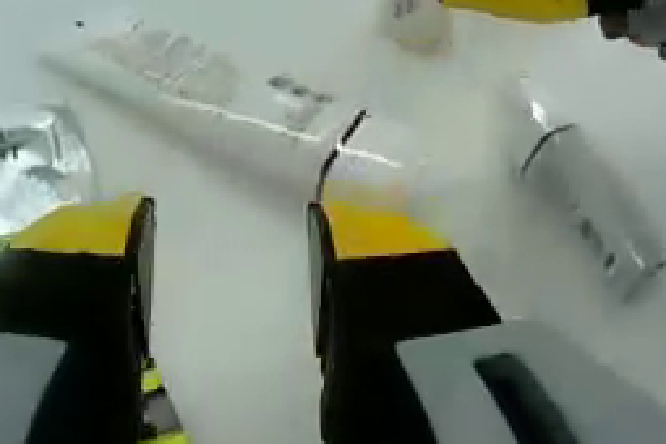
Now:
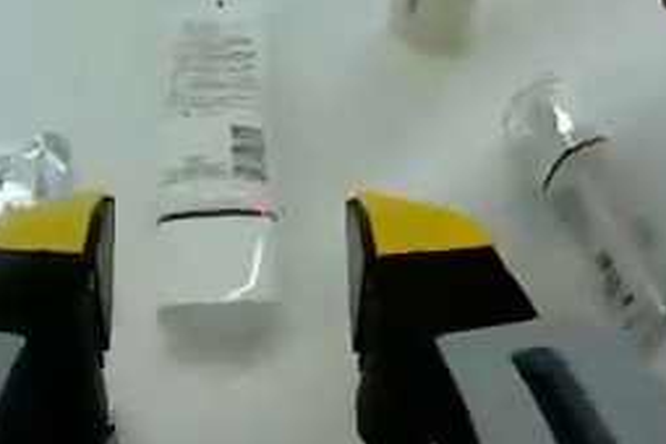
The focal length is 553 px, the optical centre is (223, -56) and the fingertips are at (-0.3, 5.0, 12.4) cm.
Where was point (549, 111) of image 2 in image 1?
[526, 103]
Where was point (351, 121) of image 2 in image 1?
[344, 108]
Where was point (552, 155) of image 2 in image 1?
[532, 139]
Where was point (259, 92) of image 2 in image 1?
[256, 83]
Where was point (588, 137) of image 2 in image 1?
[562, 124]
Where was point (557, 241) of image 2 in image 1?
[538, 211]
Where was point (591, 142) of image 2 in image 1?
[565, 128]
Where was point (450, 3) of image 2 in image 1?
[440, 13]
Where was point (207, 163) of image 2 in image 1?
[212, 141]
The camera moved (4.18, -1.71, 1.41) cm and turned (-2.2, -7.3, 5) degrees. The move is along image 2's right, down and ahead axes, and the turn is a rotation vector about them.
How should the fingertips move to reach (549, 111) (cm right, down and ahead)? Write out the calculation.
Same point in image 1: (526, 103)
Lens distortion: significant, but it mostly cancels in the depth
Without the rotation = (526, 103) rotated by (2.2, 7.3, -5) degrees = (635, 61)
Shift in x = 635 - 549 = 86 px
Pixels from centre = 635 - 223 = 412 px
Depth = (focal length × move right - pixels from centre × move ahead) / shift = (553 × 4.18 - 412 × 1.41) / 86 = (2311.54 - 580.92) / 86 = 1730.62 / 86 = 20.1 cm
Right of the camera ≈ 14.1 cm
Down from the camera ≈ 7.2 cm
From the fingertips = (right, down, depth) - fingertips = (14.1, 7.2, 20.1) - (-0.3, 5.0, 12.4) = (14.4, 2.2, 7.7) cm
Would the fingertips close on that exact spot? no
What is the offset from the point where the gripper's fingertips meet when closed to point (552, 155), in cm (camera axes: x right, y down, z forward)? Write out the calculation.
Same point in image 1: (532, 139)
Lens distortion: significant, but it mostly cancels in the depth
Without the rotation = (532, 139) rotated by (2.2, 7.3, -5) degrees = (644, 98)
Shift in x = 644 - 552 = 92 px
Pixels from centre = 644 - 223 = 421 px
Depth = (focal length × move right - pixels from centre × move ahead) / shift = (553 × 4.18 - 421 × 1.41) / 92 = (2311.54 - 593.61) / 92 = 1717.93 / 92 = 18.7 cm
Right of the camera ≈ 13.6 cm
Down from the camera ≈ 8.7 cm
From the fingertips = (right, down, depth) - fingertips = (13.6, 8.7, 18.7) - (-0.3, 5.0, 12.4) = (13.9, 3.7, 6.3) cm
Would the fingertips close on that exact spot? no
